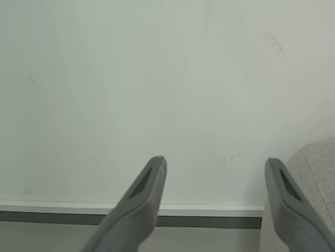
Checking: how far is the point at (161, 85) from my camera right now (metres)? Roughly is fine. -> 0.46 m.
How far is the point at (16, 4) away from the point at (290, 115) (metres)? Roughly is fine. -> 0.48 m.
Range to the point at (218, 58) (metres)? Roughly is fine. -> 0.42 m.
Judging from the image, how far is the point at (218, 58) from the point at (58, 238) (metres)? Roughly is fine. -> 0.55 m.
